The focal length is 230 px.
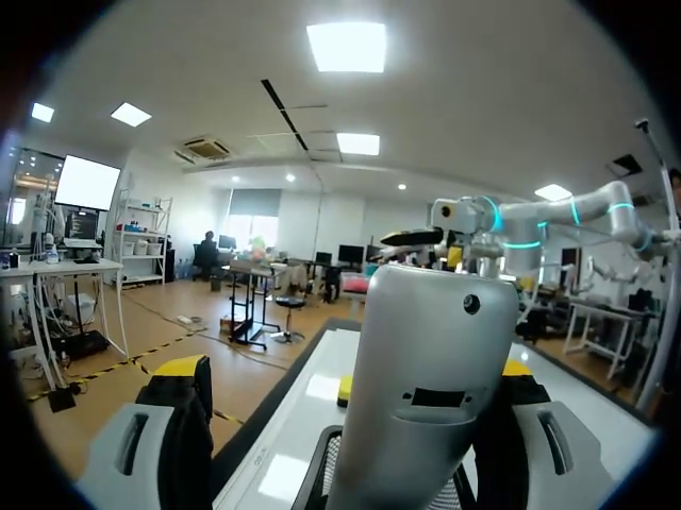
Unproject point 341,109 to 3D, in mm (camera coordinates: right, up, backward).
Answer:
(-53, 1776, -2185)

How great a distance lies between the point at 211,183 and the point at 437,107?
4.985 m

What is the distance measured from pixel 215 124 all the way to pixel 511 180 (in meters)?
4.799

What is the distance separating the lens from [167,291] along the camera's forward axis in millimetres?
2997

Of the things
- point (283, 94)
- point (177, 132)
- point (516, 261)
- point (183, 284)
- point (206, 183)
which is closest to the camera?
point (516, 261)

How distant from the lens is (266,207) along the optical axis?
15.627 feet

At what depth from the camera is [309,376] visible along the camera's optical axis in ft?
1.074

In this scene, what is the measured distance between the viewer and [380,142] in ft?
9.499

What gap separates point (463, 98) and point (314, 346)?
2460 millimetres

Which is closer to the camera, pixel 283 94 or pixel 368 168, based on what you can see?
pixel 283 94

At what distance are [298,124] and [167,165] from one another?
313.6 cm

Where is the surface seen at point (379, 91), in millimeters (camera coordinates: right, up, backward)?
(342, 1733, -1784)

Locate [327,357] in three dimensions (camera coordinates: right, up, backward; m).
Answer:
(-0.036, -0.186, -0.411)

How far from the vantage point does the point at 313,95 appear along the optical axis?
6.279 ft

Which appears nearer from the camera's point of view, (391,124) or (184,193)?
(391,124)

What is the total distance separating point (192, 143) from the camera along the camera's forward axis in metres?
2.790

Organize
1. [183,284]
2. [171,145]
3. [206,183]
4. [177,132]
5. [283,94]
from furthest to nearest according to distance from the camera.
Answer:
1. [206,183]
2. [183,284]
3. [171,145]
4. [177,132]
5. [283,94]

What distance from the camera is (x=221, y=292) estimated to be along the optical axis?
3762 mm

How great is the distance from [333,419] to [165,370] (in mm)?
225

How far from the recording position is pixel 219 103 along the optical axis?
74.29 inches

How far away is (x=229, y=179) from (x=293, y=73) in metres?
3.520

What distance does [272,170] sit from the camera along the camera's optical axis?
3.985m
